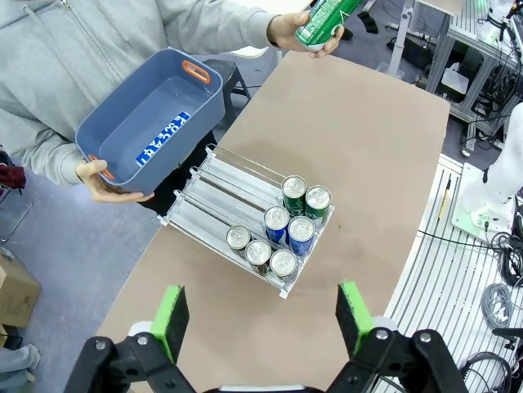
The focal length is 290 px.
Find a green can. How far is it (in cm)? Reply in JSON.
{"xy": [319, 196], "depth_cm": 58.3}
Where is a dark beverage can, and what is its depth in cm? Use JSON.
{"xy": [276, 217], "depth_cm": 57.5}
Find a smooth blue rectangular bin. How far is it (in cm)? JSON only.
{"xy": [151, 122], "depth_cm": 60.9}
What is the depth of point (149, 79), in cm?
59.9
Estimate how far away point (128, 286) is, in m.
0.70
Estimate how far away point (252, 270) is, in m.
0.67
